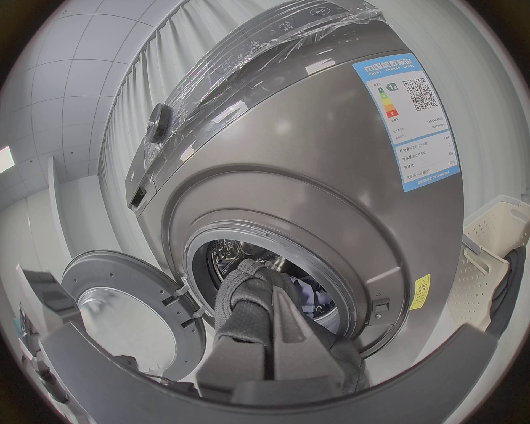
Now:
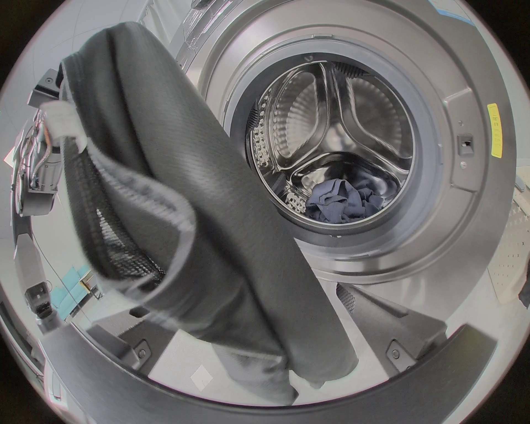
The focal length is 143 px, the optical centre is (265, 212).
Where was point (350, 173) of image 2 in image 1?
hidden
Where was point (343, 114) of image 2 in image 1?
hidden
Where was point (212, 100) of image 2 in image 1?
[175, 233]
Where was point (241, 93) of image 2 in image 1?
[198, 247]
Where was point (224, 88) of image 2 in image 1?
[184, 230]
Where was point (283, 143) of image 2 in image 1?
hidden
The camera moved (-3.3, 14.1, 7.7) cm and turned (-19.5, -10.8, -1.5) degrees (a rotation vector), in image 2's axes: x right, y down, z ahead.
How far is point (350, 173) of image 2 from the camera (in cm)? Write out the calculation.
Match in image 1: hidden, so can't triangulate
Depth ~ 45.2 cm
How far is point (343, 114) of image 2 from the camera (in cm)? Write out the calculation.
Match in image 1: hidden, so can't triangulate
Depth ~ 30.9 cm
